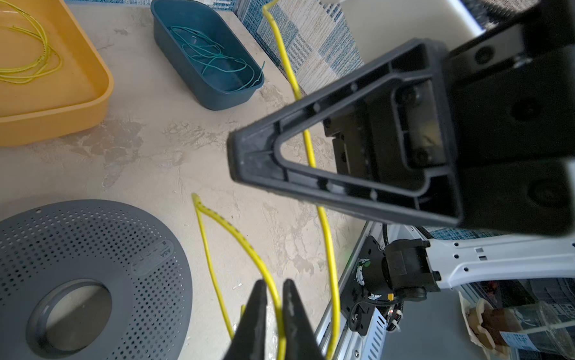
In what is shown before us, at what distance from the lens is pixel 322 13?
0.581 metres

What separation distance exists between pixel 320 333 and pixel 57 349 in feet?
1.109

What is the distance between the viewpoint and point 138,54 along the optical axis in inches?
15.93

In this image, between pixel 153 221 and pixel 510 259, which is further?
pixel 510 259

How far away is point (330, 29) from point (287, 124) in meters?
0.647

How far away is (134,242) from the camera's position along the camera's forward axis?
9.09 inches

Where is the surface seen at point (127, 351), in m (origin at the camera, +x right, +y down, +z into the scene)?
(-0.145, 0.144, 0.195)

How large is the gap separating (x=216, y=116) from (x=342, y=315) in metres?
0.442

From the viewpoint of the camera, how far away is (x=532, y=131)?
69 mm

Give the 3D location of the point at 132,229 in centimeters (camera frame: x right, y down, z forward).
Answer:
(-17.1, 5.0, 23.1)

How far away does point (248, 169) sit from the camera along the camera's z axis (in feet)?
0.221

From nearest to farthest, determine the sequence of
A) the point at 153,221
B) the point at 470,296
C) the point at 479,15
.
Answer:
1. the point at 479,15
2. the point at 153,221
3. the point at 470,296

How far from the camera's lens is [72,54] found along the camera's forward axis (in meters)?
0.320

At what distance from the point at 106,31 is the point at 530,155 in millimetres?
587

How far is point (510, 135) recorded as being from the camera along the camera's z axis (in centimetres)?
7.3

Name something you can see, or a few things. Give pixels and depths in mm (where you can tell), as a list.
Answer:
- yellow cable (325, 229)
- grey spool (78, 242): 205 mm

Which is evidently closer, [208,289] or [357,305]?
[208,289]

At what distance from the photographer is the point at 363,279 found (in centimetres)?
45.9
